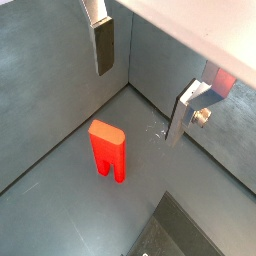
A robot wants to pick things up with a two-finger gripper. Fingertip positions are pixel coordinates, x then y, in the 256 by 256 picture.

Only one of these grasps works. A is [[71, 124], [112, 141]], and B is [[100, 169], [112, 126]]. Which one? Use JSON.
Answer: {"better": "B", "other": "finger_hits_object"}

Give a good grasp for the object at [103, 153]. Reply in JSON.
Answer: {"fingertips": [[85, 142], [131, 159]]}

